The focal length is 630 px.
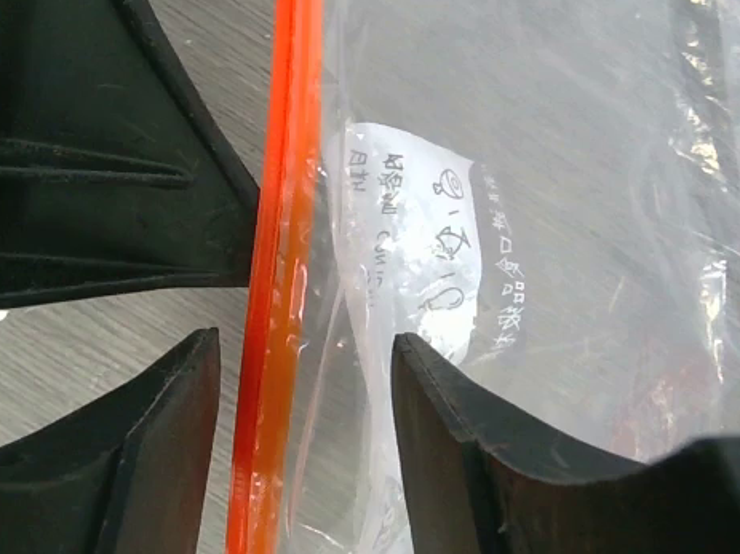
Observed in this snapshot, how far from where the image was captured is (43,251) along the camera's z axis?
113 millimetres

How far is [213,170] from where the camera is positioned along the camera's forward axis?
0.13 m

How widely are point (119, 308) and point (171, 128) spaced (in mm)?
145

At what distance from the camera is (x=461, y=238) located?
193mm

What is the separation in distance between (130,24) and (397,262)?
0.10 metres

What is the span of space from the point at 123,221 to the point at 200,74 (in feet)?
0.50

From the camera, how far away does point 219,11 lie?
255 millimetres

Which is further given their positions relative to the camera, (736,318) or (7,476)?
(736,318)

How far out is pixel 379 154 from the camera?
0.603ft

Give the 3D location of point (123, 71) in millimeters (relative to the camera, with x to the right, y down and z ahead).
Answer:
(-44, -37, 108)

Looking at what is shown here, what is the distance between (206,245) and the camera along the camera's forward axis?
134mm

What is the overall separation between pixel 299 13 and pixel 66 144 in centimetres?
6.2

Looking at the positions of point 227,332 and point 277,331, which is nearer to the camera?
point 277,331

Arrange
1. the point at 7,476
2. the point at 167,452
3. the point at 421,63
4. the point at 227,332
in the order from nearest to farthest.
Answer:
the point at 7,476
the point at 167,452
the point at 227,332
the point at 421,63

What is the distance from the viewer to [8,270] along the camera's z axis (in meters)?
0.11

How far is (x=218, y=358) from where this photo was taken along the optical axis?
148 millimetres

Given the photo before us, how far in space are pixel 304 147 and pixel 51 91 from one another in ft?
0.18

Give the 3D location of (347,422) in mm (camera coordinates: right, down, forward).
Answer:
(-10, 60, 258)

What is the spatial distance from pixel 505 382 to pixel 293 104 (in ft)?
0.57

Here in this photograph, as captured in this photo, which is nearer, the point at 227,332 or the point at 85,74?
the point at 85,74

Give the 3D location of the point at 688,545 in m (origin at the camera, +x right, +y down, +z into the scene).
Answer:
(0.020, 0.017, 0.041)

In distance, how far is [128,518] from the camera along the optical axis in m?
0.08

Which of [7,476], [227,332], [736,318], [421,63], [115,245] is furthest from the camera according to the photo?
[736,318]
